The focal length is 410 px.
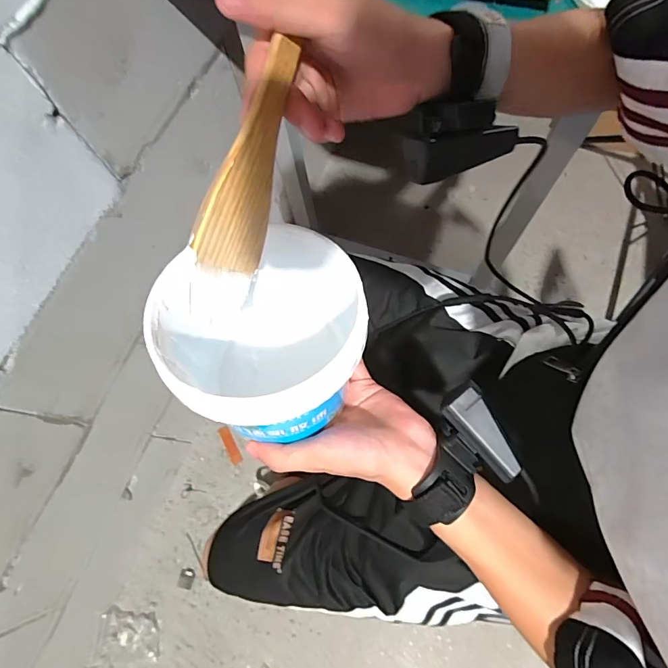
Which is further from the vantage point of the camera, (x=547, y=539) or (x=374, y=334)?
(x=374, y=334)

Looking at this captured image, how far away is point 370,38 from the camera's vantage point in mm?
208

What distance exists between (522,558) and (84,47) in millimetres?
629

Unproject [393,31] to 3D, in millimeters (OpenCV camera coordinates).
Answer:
(32, -160, 208)

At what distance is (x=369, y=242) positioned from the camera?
112.2 cm

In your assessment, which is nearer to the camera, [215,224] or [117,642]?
[215,224]

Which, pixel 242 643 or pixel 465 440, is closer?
pixel 465 440

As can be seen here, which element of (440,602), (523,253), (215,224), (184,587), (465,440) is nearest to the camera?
(215,224)

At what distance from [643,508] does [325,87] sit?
31.2cm

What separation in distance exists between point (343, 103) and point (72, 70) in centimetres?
35.4

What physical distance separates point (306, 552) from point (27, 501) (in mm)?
407

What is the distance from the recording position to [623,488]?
0.253 metres

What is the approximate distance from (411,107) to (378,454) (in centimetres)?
23.1

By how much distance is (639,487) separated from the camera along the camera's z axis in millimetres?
233

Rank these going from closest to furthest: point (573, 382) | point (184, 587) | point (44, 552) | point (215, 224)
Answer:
point (215, 224) < point (573, 382) < point (44, 552) < point (184, 587)

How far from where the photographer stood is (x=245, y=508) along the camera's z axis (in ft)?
1.691

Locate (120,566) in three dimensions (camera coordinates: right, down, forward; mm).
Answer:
(-447, 485, 919)

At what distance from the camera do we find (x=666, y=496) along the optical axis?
214mm

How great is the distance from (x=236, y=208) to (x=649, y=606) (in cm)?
30.9

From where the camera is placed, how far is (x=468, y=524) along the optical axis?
0.944 ft

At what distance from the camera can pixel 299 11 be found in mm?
199

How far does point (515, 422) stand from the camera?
353 millimetres

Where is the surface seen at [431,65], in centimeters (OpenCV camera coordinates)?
(5.8, -16.0, 23.4)
